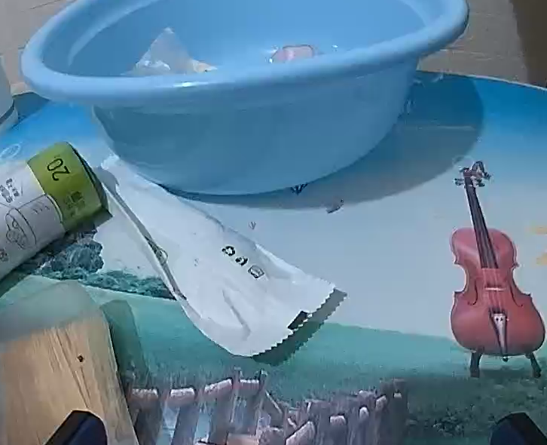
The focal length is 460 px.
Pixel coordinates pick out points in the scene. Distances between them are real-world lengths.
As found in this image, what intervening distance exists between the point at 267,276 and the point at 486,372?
0.102m

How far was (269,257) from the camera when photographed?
0.207 meters

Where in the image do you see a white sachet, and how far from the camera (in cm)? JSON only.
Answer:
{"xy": [221, 268], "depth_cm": 19.8}

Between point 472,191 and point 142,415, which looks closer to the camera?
point 142,415

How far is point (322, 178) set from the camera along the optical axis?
261mm

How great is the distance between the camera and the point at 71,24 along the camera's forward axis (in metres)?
0.270

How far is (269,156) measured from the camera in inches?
8.53

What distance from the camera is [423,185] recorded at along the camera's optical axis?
25.0 cm

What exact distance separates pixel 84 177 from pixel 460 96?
0.262m

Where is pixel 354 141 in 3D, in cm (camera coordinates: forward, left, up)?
(23.1, -4.1, 4.2)

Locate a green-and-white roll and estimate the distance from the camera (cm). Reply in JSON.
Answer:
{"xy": [21, 230], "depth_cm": 21.6}

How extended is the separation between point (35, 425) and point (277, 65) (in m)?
0.170

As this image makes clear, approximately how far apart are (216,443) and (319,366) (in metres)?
0.052

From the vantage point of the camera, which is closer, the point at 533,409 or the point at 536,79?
the point at 533,409

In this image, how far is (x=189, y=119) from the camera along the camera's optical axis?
19.2 centimetres

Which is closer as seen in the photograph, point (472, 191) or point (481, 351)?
point (481, 351)

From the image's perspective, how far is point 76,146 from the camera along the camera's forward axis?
1.046ft

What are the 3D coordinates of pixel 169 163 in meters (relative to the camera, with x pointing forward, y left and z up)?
(0.226, 0.052, 0.030)

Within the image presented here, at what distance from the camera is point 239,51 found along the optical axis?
35.4cm

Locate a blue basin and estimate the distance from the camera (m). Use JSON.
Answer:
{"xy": [251, 72], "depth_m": 0.157}
